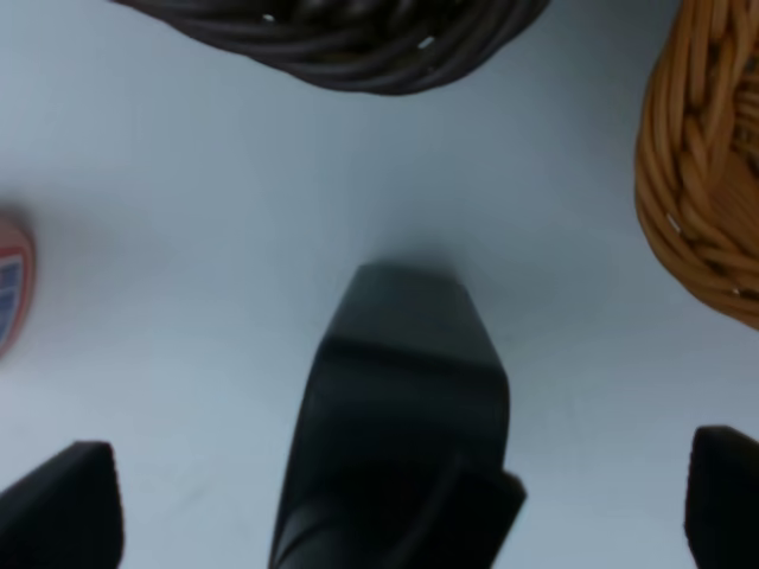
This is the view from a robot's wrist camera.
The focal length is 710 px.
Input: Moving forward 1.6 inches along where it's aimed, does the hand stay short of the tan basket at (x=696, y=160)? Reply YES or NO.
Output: YES
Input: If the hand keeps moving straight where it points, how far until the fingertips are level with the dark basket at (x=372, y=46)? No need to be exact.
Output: roughly 2 inches
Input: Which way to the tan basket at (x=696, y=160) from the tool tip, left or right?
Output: right
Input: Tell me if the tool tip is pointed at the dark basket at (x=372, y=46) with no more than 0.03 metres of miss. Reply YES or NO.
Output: NO
